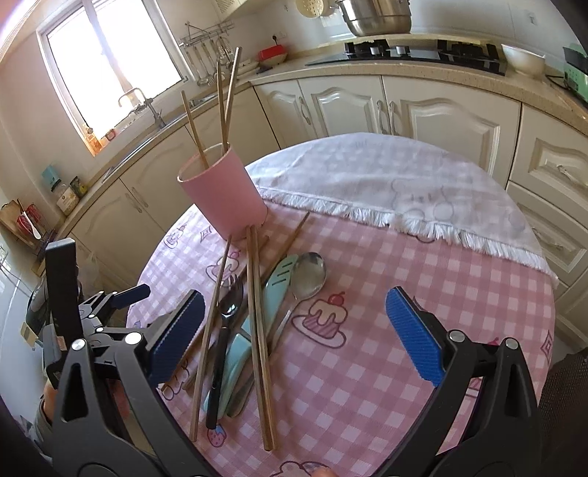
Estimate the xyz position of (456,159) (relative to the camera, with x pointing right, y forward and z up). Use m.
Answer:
(0.232, 0.258, 0.097)

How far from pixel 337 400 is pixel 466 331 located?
11.8 centimetres

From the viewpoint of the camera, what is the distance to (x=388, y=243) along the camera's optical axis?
0.721ft

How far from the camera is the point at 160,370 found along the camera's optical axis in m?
0.059

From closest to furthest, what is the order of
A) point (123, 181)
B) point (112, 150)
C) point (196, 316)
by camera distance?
point (196, 316) → point (123, 181) → point (112, 150)

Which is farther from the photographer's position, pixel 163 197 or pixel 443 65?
pixel 163 197

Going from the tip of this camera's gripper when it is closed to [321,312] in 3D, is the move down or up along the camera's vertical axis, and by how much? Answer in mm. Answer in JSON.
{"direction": "down", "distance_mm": 42}

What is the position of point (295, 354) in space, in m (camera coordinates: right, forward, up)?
(-0.001, 0.174, -0.112)

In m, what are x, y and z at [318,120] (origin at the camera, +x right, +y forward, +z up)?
(0.094, 0.904, 0.456)

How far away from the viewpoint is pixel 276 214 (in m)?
0.310

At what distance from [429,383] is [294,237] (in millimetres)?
210

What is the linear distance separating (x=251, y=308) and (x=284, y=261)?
6.4cm

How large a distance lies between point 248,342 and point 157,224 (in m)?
1.150

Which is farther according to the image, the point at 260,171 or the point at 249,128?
the point at 249,128

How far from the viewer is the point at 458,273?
0.168 metres

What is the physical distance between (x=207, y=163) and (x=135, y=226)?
40.86 inches

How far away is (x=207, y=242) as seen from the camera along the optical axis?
320 millimetres

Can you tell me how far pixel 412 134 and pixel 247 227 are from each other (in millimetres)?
584

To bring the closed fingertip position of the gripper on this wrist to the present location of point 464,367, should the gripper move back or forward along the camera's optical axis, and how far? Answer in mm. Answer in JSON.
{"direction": "back", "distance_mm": 83}

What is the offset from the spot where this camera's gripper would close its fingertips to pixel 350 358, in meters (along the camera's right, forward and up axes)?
(0.043, 0.028, -0.071)

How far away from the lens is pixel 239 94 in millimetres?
1052

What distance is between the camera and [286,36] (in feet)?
4.132

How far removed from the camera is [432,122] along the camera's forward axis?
0.497 meters

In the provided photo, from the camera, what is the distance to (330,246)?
243mm

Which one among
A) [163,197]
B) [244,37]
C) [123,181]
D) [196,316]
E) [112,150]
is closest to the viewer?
[196,316]

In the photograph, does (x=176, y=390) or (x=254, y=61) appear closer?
(x=176, y=390)

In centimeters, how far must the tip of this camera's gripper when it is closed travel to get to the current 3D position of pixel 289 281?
9.9
